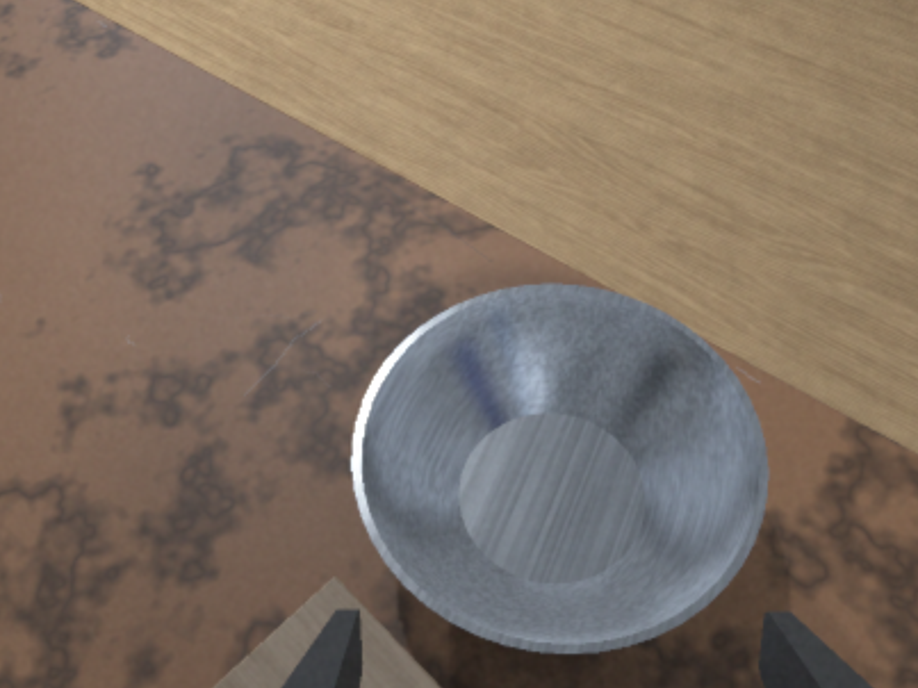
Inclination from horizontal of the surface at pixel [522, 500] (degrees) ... 0
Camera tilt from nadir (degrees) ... 35
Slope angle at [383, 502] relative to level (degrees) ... 57
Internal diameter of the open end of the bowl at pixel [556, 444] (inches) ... 3.1
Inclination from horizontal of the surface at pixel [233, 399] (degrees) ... 0
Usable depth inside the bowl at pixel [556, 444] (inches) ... 0.9
